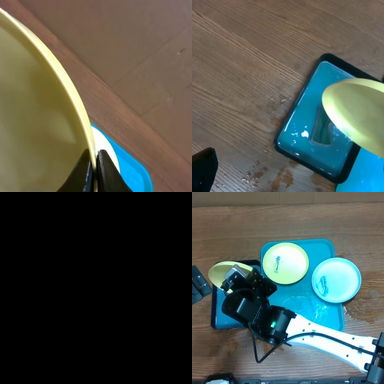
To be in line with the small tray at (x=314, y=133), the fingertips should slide 1.3 in to the right.
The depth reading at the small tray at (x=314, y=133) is 17.0 in.
